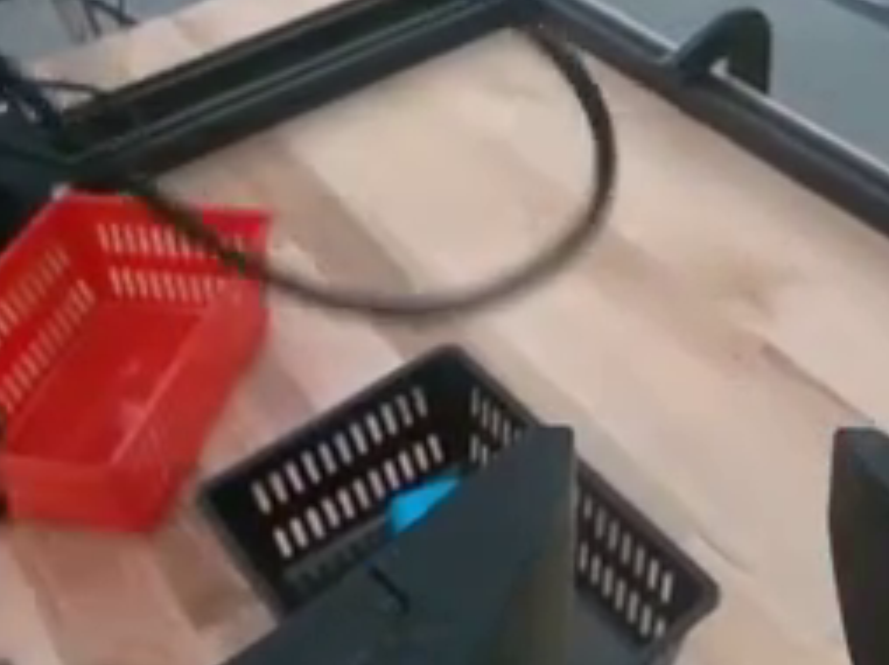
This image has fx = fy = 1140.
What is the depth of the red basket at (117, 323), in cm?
50.6
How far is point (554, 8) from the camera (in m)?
0.734
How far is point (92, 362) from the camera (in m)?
0.522
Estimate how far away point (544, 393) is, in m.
0.501
